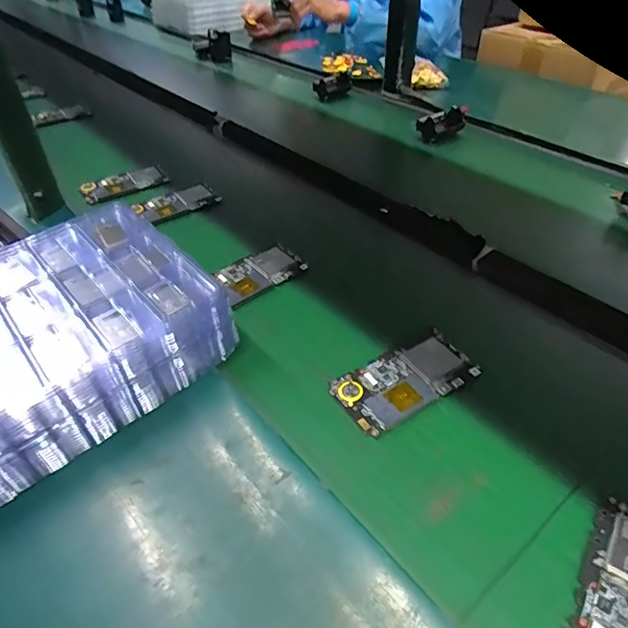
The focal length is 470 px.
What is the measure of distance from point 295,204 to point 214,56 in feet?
2.41

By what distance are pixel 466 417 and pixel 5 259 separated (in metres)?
0.43

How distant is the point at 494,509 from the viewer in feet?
1.06

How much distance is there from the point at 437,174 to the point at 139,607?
69.1 cm

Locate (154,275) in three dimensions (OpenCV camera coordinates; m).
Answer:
(-0.142, -0.034, 0.421)

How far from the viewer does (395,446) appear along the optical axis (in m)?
0.37

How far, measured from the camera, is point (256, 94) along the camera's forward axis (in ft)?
4.50

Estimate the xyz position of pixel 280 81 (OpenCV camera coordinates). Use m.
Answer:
(-0.099, -0.679, 1.386)

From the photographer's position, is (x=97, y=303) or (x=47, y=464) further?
(x=97, y=303)

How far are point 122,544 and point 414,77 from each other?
0.96 m

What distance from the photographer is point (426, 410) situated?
0.39 metres

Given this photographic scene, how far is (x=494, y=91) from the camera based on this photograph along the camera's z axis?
1.25 meters

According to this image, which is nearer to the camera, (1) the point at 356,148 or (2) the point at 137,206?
(2) the point at 137,206

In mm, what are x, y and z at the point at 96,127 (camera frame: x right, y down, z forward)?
(-435, -372, 948)

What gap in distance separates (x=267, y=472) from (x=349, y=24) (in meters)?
1.20

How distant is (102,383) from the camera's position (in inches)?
13.83

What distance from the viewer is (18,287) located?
420 mm

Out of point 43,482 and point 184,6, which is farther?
point 184,6

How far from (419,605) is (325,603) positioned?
5.6 centimetres

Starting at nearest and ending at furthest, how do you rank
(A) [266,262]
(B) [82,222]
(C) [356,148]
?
(B) [82,222] → (A) [266,262] → (C) [356,148]

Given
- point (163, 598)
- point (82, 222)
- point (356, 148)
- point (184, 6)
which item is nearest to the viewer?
point (163, 598)

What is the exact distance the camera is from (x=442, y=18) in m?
1.26

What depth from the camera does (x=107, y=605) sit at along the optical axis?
0.958 feet
